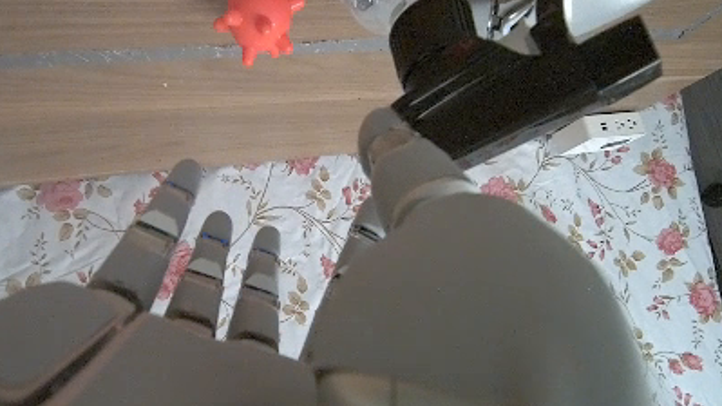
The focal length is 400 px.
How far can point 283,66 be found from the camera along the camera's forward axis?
441 mm

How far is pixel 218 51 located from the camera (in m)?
0.388

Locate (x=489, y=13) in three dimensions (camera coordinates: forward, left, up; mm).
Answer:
(224, -60, 85)

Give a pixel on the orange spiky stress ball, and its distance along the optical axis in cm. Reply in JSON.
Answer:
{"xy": [256, 9], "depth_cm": 29.7}

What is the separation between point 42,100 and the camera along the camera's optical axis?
368 millimetres

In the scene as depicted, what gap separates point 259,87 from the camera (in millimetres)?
461

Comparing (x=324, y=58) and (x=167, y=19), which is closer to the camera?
(x=167, y=19)

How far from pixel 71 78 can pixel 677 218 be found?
3.569 ft

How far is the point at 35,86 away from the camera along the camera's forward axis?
1.143ft

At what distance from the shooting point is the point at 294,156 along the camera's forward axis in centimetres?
66.3

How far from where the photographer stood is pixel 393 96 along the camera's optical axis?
573mm

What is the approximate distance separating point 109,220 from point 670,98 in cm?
111.5

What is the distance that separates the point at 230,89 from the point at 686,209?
0.953m

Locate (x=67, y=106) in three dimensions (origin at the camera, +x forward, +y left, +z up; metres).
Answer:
(0.387, 0.308, 0.095)

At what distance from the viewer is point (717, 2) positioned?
1.915 feet

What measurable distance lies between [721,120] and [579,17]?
2099 mm

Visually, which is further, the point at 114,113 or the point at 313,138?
the point at 313,138

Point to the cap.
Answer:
(503, 62)

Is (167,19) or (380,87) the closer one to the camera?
(167,19)
